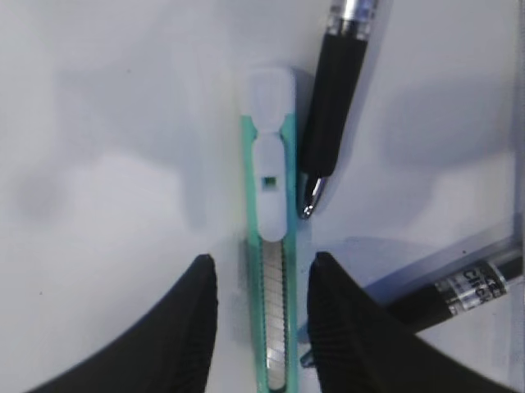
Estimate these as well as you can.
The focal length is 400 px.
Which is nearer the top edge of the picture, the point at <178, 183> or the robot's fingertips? The point at <178, 183>.
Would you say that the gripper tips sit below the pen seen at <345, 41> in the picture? Yes.
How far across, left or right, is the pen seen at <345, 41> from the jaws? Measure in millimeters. Right 23 millimeters.
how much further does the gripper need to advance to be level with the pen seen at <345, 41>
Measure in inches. 0.4 inches.
